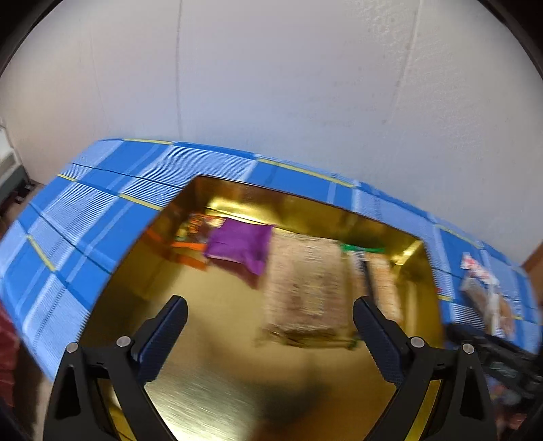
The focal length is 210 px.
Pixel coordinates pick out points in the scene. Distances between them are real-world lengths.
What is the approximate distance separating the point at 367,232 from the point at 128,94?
553 millimetres

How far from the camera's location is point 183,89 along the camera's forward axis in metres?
0.307

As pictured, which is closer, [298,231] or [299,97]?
[298,231]

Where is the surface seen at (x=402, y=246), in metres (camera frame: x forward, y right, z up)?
(0.207, 0.156, -0.013)

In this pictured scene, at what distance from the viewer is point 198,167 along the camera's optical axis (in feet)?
1.032

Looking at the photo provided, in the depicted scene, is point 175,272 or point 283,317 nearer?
point 283,317

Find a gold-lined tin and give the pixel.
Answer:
[339,207]

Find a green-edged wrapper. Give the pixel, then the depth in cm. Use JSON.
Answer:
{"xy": [360, 252], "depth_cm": 20.8}

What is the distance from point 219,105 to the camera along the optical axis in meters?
0.324

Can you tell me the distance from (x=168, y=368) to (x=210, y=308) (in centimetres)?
7.0

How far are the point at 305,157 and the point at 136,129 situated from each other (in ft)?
1.351

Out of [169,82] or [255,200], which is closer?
[255,200]

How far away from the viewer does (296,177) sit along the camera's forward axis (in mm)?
316

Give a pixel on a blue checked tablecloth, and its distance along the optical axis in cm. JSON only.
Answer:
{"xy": [101, 203], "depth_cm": 24.6}

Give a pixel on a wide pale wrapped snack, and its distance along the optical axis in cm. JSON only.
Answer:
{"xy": [305, 288], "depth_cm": 17.3}

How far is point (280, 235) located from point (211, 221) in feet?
0.243

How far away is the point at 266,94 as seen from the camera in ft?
0.960

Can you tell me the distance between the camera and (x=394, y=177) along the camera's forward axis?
33.3 centimetres

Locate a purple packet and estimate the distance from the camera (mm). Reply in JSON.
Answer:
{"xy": [239, 245], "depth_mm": 191}

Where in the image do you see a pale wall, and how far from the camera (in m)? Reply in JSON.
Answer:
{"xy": [305, 84], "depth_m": 0.266}

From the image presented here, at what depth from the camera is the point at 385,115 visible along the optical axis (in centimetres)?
26.0

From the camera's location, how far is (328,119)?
301 mm

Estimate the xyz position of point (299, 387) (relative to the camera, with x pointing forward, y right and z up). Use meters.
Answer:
(0.138, 0.026, -0.126)
